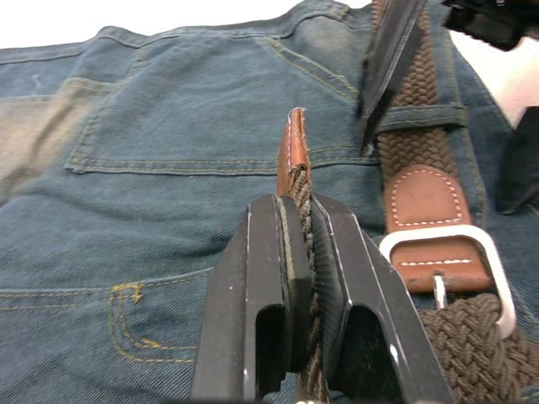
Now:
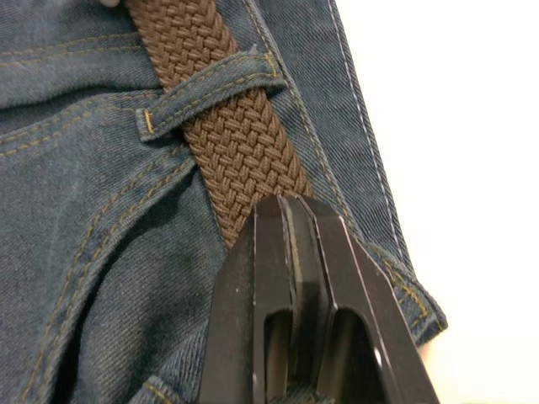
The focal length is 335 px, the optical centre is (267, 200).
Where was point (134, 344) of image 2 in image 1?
out of view
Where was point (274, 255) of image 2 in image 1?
moved
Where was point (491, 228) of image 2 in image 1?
out of view
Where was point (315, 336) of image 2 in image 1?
on the gripper
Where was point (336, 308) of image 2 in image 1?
on the gripper
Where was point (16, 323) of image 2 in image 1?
out of view
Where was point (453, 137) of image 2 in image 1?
out of view
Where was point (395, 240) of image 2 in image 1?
out of view
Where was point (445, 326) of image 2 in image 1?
out of view
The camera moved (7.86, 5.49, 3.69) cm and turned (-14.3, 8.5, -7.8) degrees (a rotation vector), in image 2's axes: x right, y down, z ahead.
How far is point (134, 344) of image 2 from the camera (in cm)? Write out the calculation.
In image 1: out of view, so can't triangulate
Depth by eye ≈ 7.7 cm
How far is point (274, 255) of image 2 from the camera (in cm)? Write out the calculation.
In image 1: it moved, so can't triangulate
Depth by eye ≈ 6.3 cm
